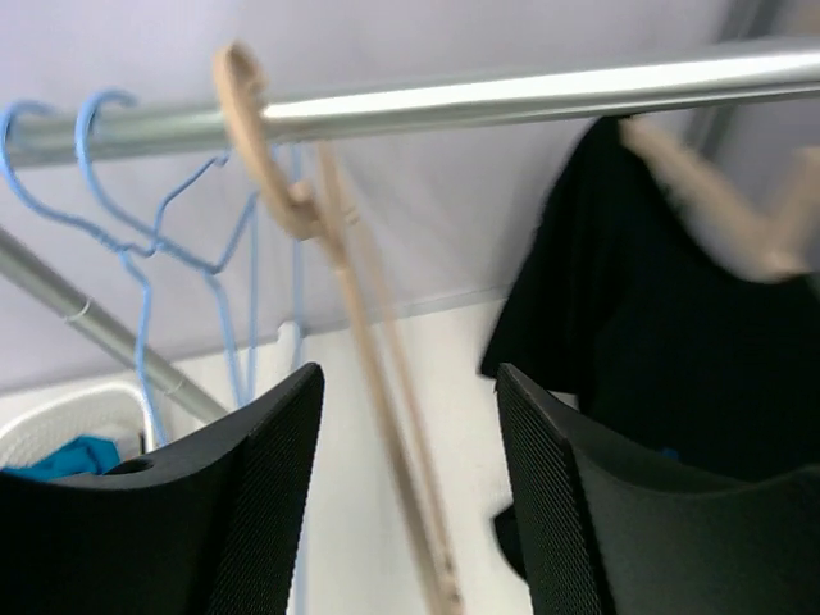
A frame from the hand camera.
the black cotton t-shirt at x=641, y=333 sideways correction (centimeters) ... 17.8 to the right
